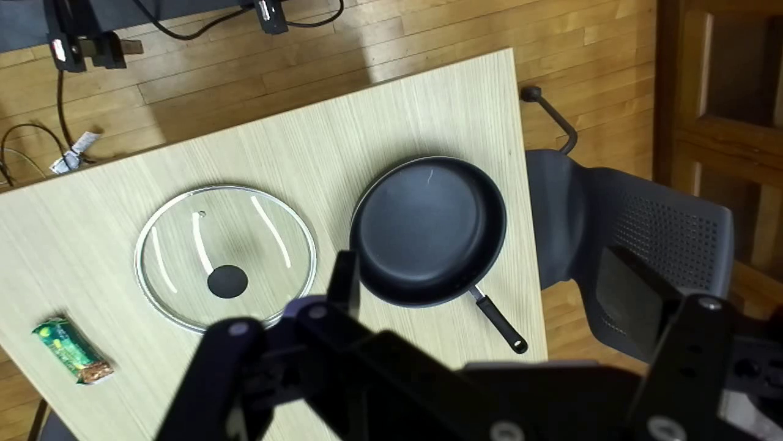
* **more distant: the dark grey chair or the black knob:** dark grey chair
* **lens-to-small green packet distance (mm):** 708
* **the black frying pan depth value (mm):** 806
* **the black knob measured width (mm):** 58
